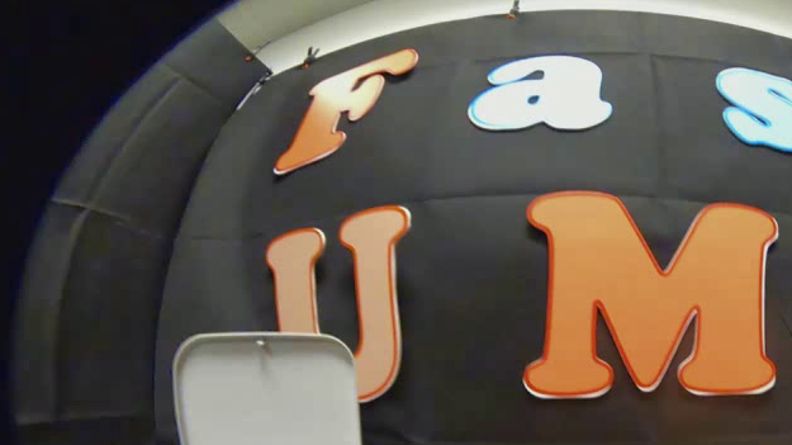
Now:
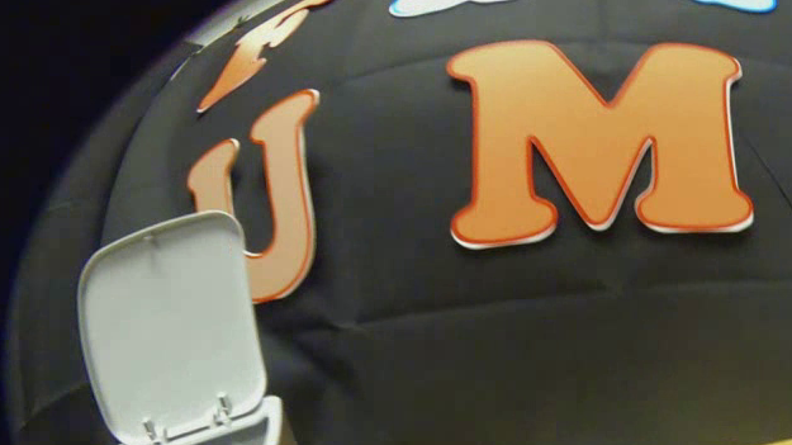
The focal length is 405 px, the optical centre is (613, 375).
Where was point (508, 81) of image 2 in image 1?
[580, 240]
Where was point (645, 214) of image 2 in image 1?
[686, 379]
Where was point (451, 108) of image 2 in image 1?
[527, 252]
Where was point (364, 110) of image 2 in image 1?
[449, 237]
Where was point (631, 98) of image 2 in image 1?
[683, 265]
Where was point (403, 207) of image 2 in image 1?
[483, 348]
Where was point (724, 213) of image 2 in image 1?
[751, 378]
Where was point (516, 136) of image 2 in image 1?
[584, 299]
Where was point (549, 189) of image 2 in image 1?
[608, 352]
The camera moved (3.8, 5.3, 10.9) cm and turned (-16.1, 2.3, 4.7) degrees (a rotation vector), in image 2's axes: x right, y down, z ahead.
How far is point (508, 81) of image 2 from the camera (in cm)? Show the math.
Same point in image 1: (580, 240)
Lens distortion: too large to triangulate
Depth ≈ 34.9 cm
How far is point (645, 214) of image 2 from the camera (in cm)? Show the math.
Same point in image 1: (686, 379)
Lens distortion: too large to triangulate
Depth ≈ 44.8 cm
